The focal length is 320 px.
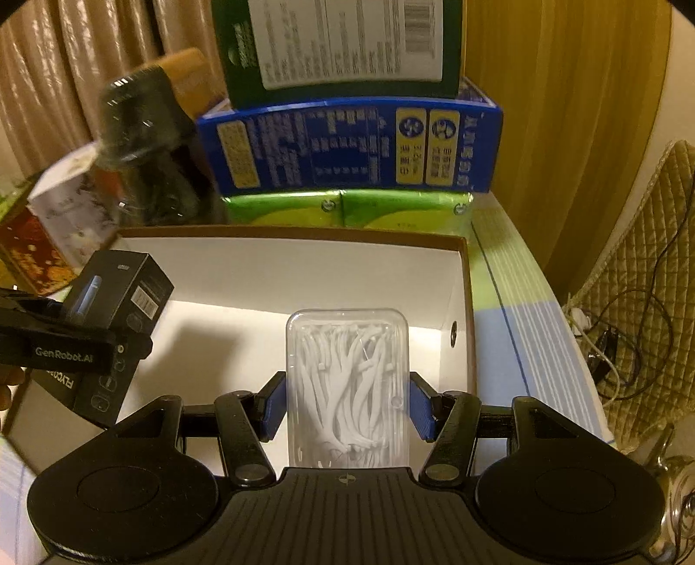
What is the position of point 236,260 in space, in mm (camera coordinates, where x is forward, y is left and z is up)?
(283, 100, 37)

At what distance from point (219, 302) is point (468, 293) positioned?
260mm

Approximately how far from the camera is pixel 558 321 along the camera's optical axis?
304 mm

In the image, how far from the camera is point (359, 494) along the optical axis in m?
0.05

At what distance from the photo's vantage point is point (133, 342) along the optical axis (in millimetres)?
184

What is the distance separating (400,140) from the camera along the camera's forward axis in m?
0.26

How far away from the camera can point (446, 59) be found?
0.657ft

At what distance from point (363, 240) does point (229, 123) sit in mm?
171

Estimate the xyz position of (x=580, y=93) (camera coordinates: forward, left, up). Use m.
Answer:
(0.368, -0.411, 0.365)

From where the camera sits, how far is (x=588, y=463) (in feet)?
0.16

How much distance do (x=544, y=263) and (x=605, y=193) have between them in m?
0.24

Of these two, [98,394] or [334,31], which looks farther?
[334,31]

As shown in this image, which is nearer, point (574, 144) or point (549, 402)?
point (549, 402)

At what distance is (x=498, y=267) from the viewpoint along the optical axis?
14.14 inches

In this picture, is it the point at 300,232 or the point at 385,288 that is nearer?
the point at 300,232

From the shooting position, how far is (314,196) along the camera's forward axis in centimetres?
31.3

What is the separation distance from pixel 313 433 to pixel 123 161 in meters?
0.30
